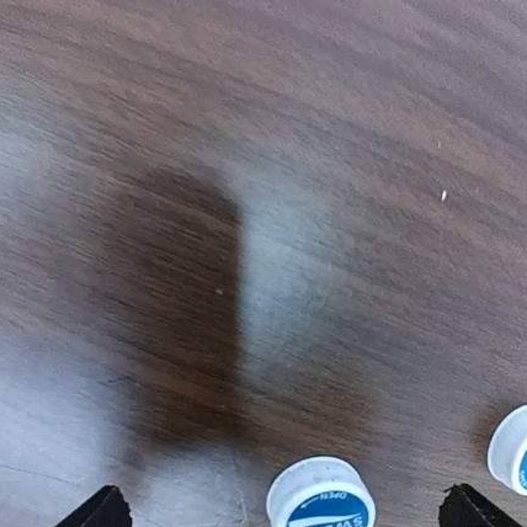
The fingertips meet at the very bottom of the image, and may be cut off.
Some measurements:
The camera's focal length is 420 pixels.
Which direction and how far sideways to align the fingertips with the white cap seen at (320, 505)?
10 mm right
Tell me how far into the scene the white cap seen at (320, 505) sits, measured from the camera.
104 mm
